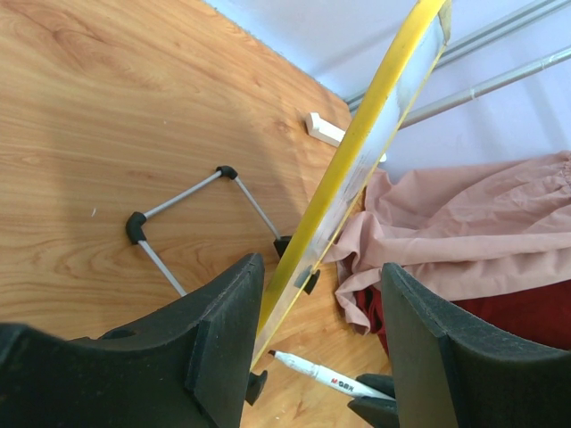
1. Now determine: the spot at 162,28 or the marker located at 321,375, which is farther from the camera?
In terms of distance to the camera, between the spot at 162,28 and the marker located at 321,375 the larger belongs to the spot at 162,28.
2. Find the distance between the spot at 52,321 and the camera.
Measured from the camera, the spot at 52,321 is 231 millimeters away.
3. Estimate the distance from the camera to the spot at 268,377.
From where the picture was taken, the spot at 268,377 is about 361 millimeters away.
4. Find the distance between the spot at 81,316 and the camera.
The spot at 81,316 has a depth from the camera of 244 millimeters.
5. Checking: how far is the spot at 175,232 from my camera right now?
Relative to the camera, the spot at 175,232 sits at a depth of 330 millimeters.
